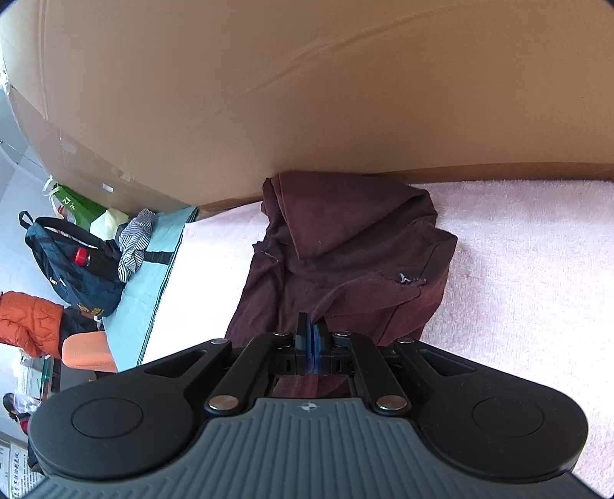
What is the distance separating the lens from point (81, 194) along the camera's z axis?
82.1 cm

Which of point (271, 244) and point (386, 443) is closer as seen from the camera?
point (386, 443)

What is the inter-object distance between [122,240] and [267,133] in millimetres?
734

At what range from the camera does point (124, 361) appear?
1.894ft

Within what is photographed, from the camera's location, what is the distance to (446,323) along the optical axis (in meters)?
0.187

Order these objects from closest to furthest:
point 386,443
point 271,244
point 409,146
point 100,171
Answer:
point 386,443
point 409,146
point 271,244
point 100,171

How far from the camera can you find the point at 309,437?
0.048 metres

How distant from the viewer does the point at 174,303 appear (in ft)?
1.586

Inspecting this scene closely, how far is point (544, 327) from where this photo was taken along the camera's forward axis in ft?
0.452

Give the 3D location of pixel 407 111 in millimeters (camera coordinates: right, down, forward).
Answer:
(61, -92, 157)

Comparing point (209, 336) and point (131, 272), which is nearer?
point (209, 336)

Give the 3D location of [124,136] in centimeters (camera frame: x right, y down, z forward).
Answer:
(-23.7, -15.1, 28.0)

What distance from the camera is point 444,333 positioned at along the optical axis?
0.185 metres

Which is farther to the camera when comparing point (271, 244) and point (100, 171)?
point (100, 171)

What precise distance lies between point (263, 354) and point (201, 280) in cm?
40.1

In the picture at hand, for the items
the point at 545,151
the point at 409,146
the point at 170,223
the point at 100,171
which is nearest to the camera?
the point at 545,151

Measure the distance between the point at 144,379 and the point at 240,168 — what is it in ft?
0.962

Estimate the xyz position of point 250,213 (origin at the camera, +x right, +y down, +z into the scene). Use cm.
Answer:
(-9.2, -6.4, 41.7)

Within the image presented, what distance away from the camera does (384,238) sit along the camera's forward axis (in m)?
0.234

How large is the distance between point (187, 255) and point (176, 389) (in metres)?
0.513

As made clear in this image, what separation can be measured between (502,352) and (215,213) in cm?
50.3

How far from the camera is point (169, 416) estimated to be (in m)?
0.049

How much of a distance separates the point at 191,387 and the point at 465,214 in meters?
0.226
